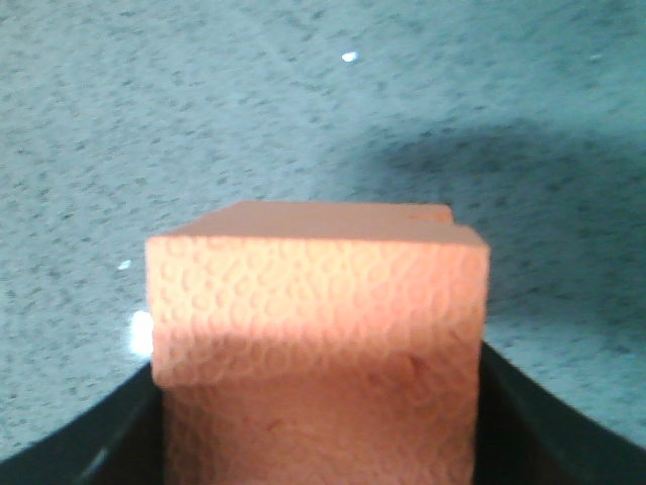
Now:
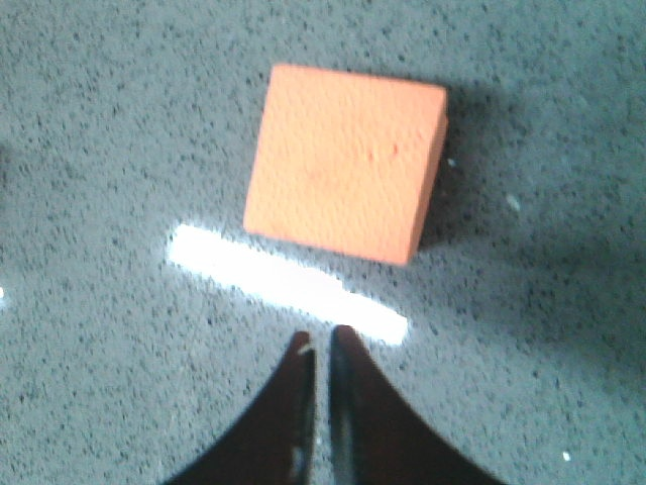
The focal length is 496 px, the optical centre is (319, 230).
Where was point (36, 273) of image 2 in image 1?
out of view
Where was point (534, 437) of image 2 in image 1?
out of view
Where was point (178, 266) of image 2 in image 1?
out of view
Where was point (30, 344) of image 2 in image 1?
out of view
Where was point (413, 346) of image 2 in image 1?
out of view
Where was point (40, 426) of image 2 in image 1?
out of view
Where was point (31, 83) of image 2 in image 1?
out of view
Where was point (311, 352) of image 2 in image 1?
on the gripper
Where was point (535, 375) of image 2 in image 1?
out of view
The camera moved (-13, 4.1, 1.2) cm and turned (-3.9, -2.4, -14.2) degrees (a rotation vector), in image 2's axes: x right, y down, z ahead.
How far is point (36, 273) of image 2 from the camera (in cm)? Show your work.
Same point in image 1: out of view, so can't triangulate
Depth: about 27.4 cm
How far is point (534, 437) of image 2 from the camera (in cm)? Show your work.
Same point in image 1: out of view, so can't triangulate
Depth: about 21.4 cm
